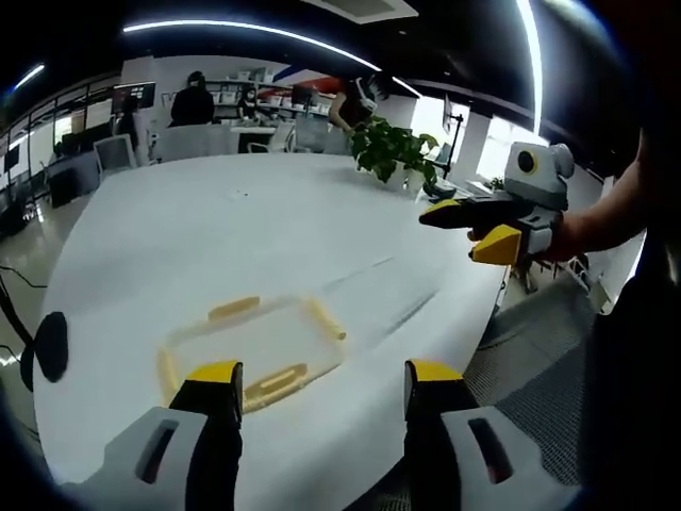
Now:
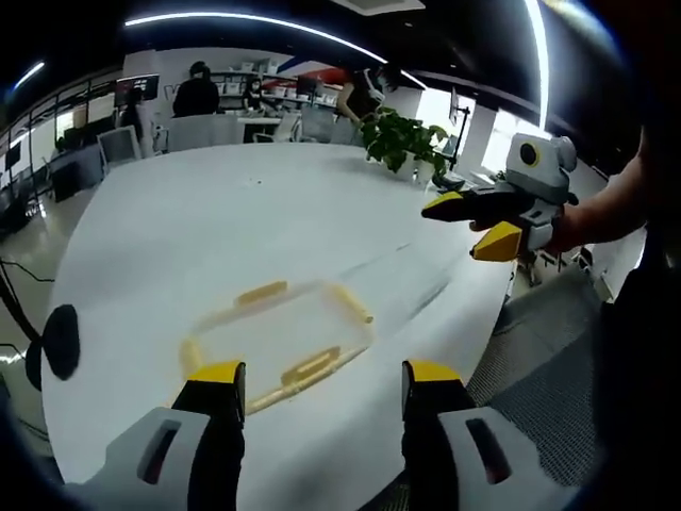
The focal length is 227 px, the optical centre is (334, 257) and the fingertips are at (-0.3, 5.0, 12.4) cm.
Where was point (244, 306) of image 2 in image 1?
[215, 320]
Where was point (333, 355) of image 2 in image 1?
[299, 371]
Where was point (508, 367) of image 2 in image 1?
[494, 383]
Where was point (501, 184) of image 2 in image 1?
[499, 193]
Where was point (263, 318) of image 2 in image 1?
[234, 333]
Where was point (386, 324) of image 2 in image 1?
[362, 339]
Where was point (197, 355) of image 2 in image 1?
[171, 366]
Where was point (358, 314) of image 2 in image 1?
[330, 330]
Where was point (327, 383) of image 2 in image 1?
[295, 398]
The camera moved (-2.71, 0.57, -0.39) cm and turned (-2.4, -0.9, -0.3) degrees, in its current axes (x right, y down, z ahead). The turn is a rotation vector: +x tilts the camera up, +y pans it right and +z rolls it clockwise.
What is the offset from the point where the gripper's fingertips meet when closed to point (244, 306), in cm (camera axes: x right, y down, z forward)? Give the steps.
In image 1: (215, 320)
Lens distortion: too large to triangulate
Depth ≈ 23.6 cm
Right of the camera ≈ -10.2 cm
Down from the camera ≈ 5.5 cm
Offset = (right, down, depth) − fingertips = (-10.2, 5.5, 23.6) − (-0.3, 5.0, 12.4) = (-9.9, 0.5, 11.2) cm
Between the fingers? no
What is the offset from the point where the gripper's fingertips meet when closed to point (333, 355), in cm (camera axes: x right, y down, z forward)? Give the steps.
In image 1: (299, 371)
Lens distortion: too large to triangulate
Depth ≈ 21.1 cm
Right of the camera ≈ -0.1 cm
Down from the camera ≈ 9.7 cm
Offset = (right, down, depth) − fingertips = (-0.1, 9.7, 21.1) − (-0.3, 5.0, 12.4) = (0.2, 4.7, 8.7) cm
Between the fingers? no
